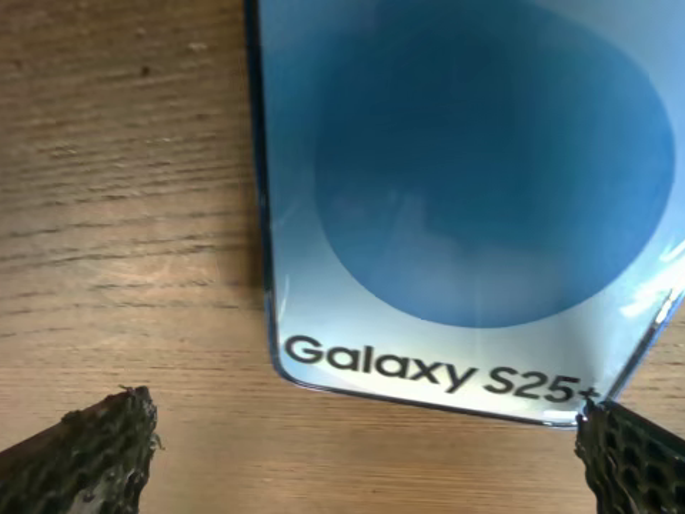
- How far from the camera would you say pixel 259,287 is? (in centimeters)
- Looks like 10.3 cm.
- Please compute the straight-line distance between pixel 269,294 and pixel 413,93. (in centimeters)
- Best guess: 4.8 cm.
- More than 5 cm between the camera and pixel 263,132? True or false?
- True.
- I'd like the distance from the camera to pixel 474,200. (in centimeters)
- Pixel 474,200 sits about 7.2 cm away.
